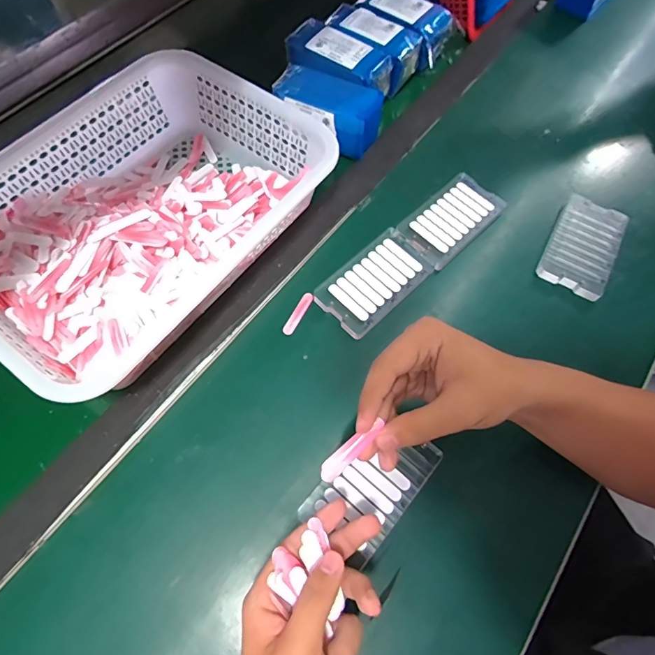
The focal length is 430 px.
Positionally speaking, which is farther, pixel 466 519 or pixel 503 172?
pixel 503 172

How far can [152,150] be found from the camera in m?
0.53

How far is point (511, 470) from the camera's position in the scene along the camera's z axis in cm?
39.3

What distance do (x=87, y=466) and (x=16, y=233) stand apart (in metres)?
0.23

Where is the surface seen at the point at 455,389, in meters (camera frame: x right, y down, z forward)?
(0.082, 0.040, 0.273)

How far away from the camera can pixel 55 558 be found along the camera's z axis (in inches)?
13.20

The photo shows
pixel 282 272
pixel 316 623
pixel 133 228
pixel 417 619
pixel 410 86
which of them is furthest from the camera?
pixel 410 86

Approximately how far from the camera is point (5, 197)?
0.43m

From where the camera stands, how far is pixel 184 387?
39.9 centimetres

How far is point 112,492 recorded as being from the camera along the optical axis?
1.184 ft

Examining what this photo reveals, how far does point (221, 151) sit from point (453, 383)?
1.409 ft

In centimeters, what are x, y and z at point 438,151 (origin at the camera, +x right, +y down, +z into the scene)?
(14.1, -22.3, 54.5)

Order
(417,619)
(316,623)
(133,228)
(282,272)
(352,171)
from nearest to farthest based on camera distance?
(316,623), (417,619), (133,228), (282,272), (352,171)

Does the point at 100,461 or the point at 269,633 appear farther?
the point at 100,461

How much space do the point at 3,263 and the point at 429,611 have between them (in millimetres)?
486

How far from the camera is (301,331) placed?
43.0 centimetres

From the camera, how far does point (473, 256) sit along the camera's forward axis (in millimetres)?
470

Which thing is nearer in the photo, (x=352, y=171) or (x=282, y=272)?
(x=282, y=272)

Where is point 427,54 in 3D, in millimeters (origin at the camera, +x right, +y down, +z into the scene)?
(131, -360, 568)

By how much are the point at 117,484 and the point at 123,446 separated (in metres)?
0.03

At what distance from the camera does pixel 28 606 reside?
320 mm

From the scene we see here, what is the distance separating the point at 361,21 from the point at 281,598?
2.130 ft

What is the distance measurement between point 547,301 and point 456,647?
0.34 m
